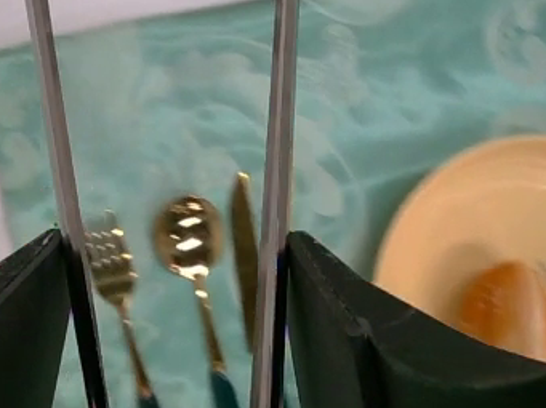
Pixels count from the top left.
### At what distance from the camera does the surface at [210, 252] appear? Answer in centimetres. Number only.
36.3

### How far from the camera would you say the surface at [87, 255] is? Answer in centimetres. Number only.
35.1

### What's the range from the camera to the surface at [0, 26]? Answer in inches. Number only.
13.7

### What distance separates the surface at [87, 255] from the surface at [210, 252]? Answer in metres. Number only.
0.071

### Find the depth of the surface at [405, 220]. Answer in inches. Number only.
14.5

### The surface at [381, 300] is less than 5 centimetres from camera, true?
Nope

